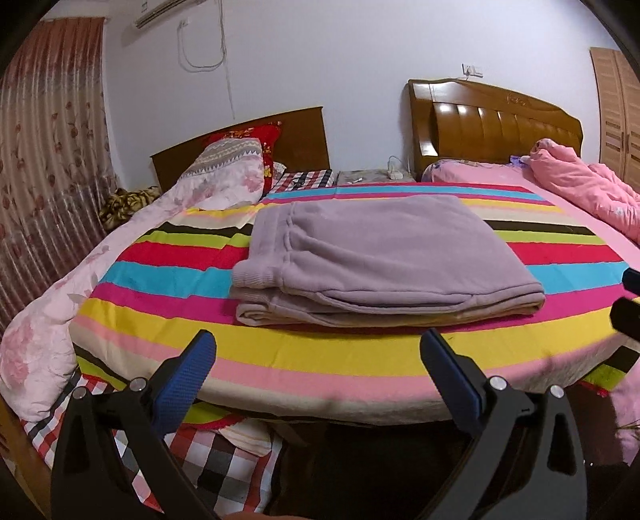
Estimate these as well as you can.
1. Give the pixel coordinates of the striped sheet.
(320, 360)
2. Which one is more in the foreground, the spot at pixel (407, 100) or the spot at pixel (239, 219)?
the spot at pixel (239, 219)
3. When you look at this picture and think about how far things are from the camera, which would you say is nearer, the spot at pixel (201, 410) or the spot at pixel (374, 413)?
the spot at pixel (374, 413)
